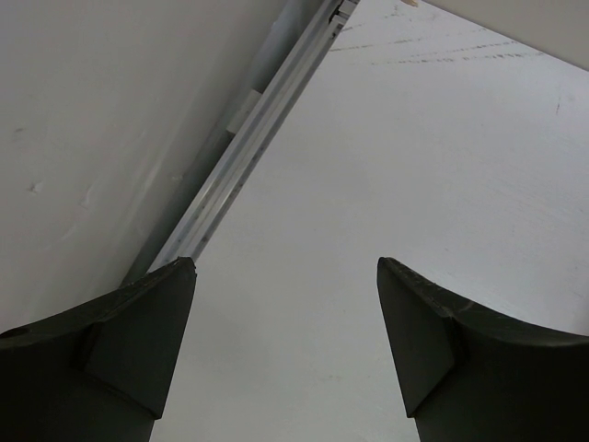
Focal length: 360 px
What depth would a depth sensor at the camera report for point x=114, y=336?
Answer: About 3.4 in.
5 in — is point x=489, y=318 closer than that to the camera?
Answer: Yes
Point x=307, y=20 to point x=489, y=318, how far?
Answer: Looks like 22.3 in.
